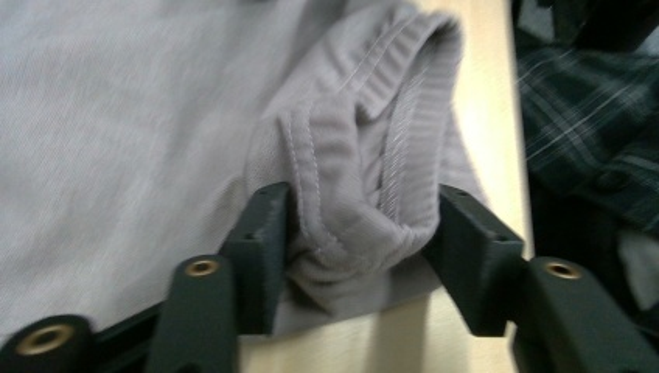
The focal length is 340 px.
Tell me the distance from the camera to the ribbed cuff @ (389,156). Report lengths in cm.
9.5 cm

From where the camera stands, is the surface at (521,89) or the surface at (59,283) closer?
the surface at (59,283)

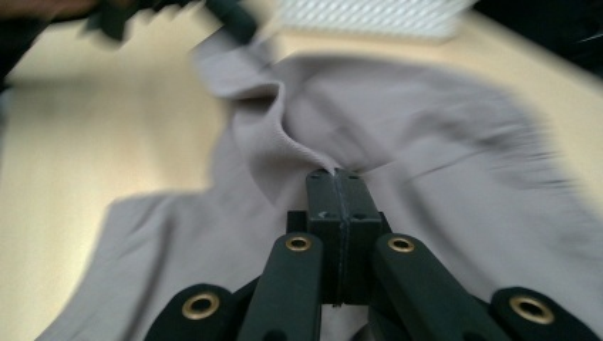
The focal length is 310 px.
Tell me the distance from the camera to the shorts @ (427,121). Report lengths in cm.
28.4 cm

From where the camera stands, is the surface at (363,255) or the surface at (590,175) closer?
the surface at (363,255)

